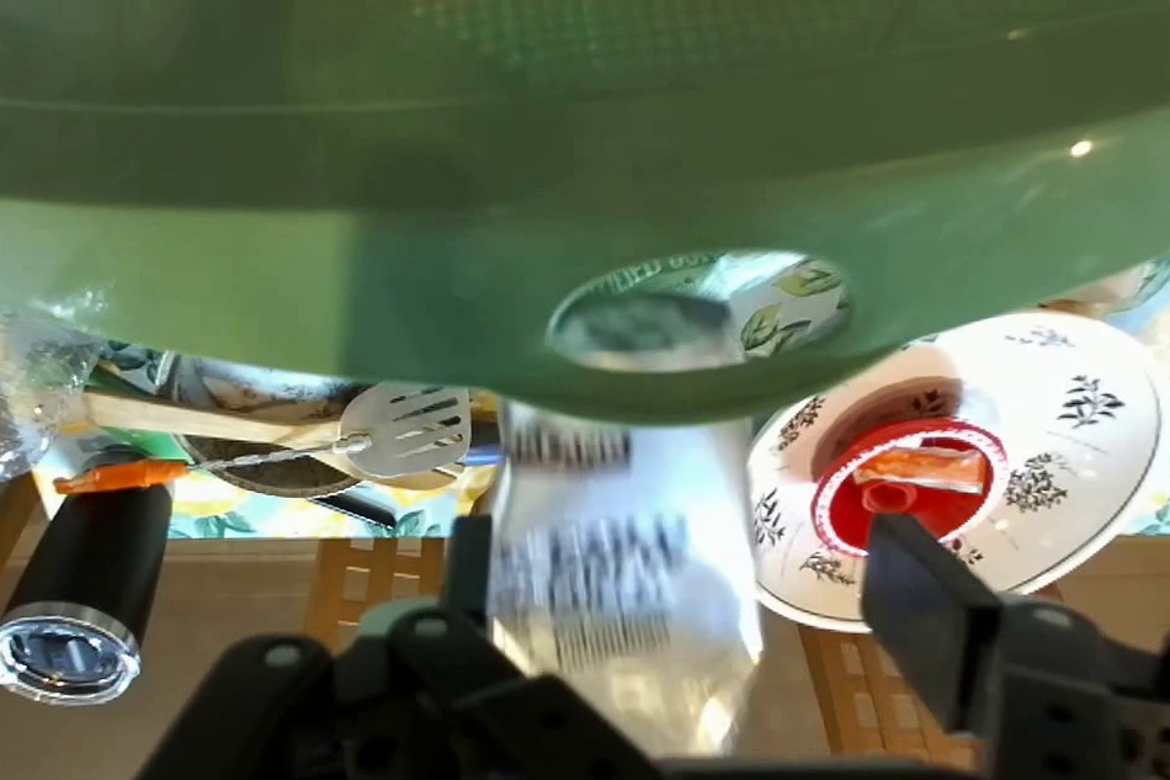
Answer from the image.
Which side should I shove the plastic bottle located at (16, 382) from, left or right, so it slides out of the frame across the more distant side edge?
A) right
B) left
B)

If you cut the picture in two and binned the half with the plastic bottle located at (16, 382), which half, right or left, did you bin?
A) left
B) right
A)

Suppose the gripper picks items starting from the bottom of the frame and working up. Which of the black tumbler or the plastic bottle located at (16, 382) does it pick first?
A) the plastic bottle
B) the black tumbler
B)

